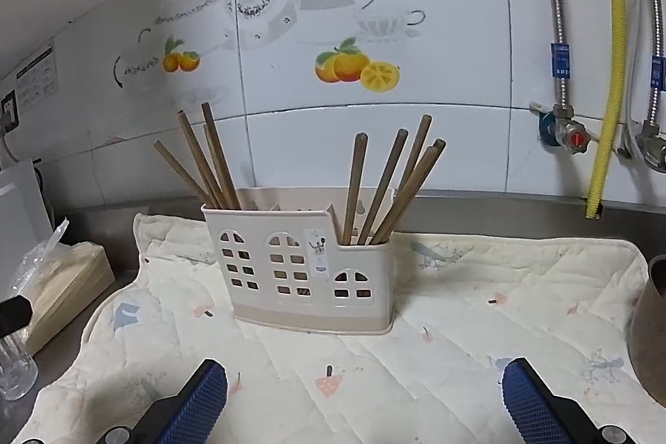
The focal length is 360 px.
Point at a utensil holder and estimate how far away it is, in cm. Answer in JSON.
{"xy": [287, 271], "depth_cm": 34.9}
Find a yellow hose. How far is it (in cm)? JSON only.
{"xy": [614, 16], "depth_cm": 23.6}
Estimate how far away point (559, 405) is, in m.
0.081
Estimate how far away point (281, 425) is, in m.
0.275
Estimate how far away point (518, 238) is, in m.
0.415
